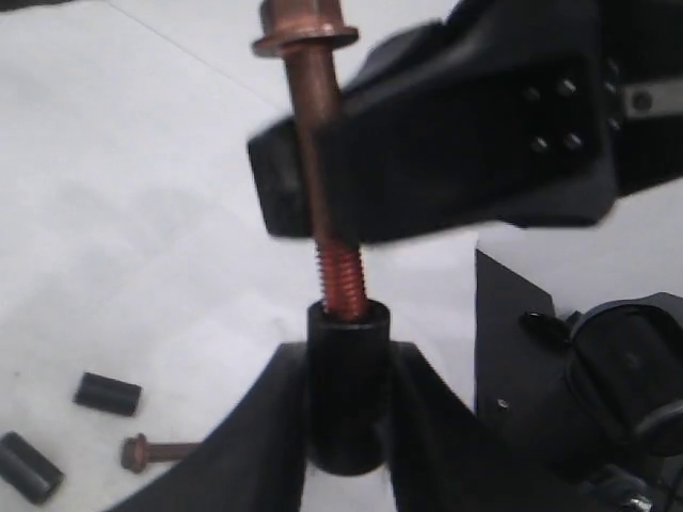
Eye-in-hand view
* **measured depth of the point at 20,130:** 0.42 metres
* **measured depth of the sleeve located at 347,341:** 0.10 metres
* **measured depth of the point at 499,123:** 0.10 metres
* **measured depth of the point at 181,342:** 0.35 metres
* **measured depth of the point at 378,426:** 0.11 metres
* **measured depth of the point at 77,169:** 0.42 metres
